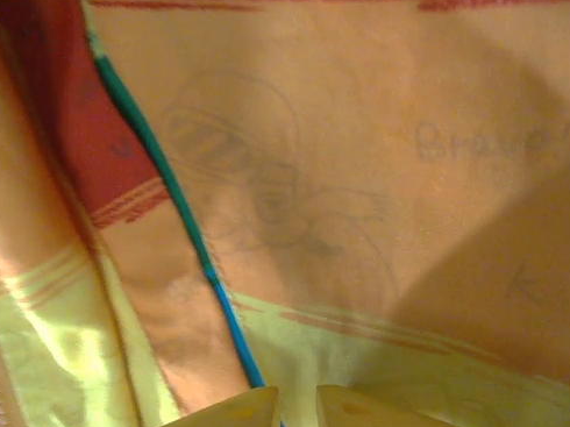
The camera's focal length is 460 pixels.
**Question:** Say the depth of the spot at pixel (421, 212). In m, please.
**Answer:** About 0.077 metres.

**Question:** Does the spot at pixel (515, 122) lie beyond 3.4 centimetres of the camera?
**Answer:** Yes.

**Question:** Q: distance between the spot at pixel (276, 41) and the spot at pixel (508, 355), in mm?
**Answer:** About 67 millimetres.

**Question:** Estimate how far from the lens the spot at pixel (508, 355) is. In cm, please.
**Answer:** About 7.6 centimetres.

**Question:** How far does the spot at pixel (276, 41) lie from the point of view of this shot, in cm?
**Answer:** About 8.0 centimetres.

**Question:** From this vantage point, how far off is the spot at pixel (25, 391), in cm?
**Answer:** About 11.9 centimetres.

